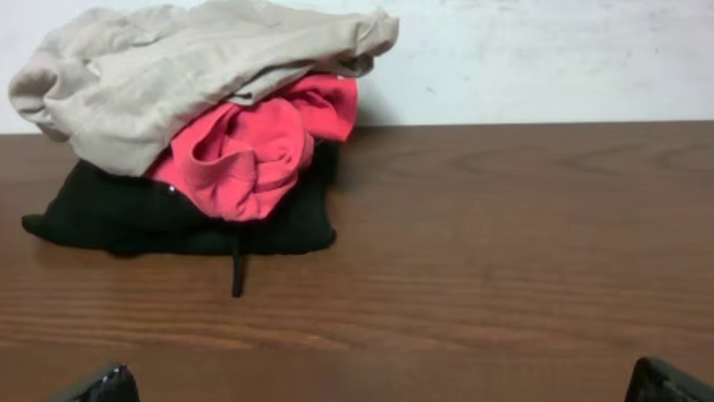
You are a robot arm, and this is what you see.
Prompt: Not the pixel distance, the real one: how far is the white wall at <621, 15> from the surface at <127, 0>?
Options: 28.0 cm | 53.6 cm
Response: 53.6 cm

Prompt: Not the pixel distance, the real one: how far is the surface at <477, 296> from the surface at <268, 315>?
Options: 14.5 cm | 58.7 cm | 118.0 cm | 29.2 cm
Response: 14.5 cm

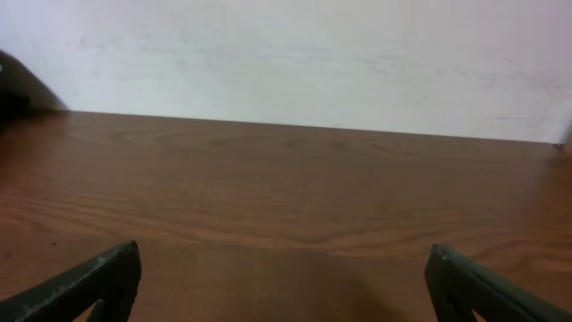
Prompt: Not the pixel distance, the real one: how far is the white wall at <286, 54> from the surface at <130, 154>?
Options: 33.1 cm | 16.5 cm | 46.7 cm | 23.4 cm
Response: 33.1 cm

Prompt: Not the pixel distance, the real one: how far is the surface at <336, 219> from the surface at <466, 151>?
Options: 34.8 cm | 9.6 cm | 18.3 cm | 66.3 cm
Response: 34.8 cm

